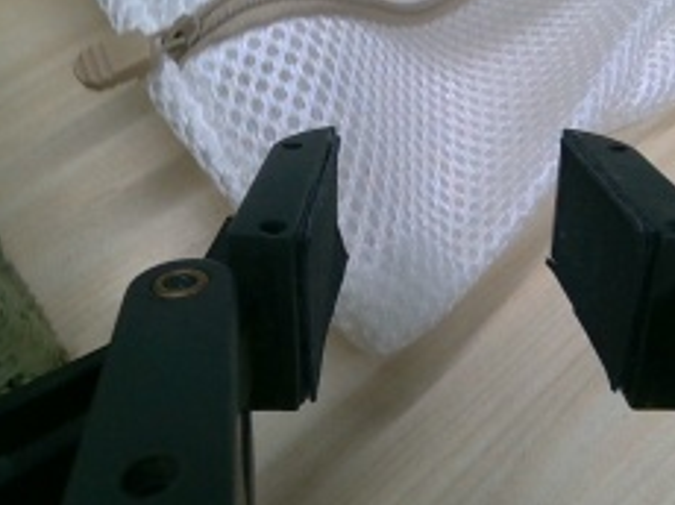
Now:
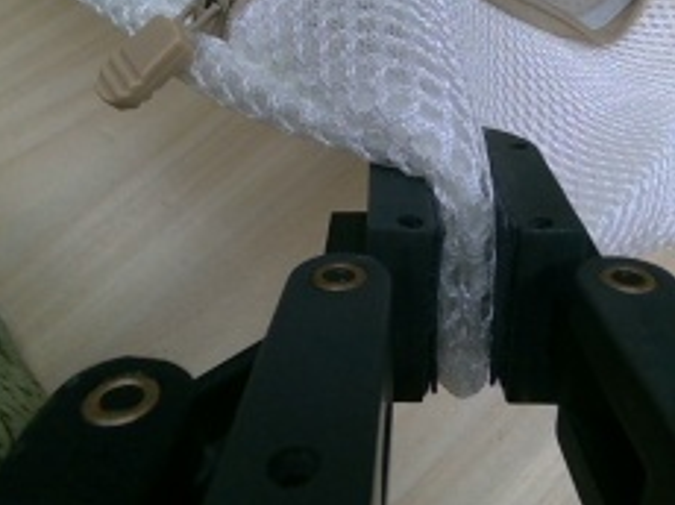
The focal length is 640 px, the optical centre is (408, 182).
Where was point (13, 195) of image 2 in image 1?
out of view
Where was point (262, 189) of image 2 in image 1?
hidden
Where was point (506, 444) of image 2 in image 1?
[520, 307]
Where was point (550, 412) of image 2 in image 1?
hidden
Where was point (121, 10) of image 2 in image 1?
moved
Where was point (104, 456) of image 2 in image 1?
on the gripper
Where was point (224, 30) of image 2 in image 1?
moved
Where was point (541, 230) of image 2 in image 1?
on the gripper
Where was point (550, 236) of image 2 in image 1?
on the gripper
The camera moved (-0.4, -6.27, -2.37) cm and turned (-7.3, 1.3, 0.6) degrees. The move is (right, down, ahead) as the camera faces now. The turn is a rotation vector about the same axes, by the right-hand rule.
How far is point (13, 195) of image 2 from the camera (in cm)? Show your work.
Same point in image 1: out of view, so can't triangulate
Depth by eye: about 18.2 cm
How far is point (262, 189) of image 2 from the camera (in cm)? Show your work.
Same point in image 1: hidden, so can't triangulate
Depth by eye: about 19.2 cm
